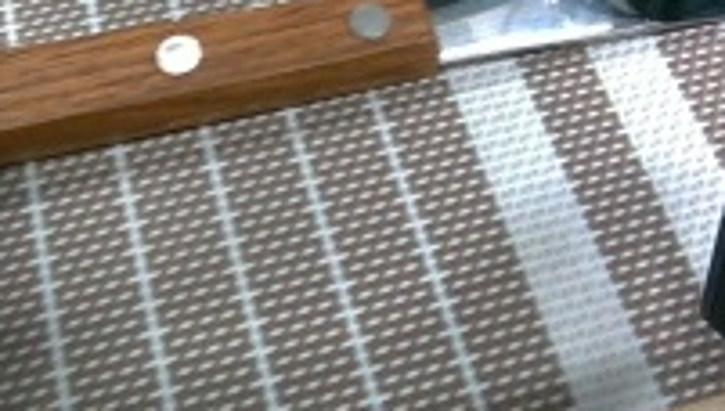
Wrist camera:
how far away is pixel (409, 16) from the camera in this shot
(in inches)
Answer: 4.4 in
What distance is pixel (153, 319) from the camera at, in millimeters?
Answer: 103 mm
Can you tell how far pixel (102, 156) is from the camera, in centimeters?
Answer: 10.9 cm
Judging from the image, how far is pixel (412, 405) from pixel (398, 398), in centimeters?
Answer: 0.2 cm
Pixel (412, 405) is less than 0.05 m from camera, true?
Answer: no
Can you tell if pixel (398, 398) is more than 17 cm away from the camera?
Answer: no
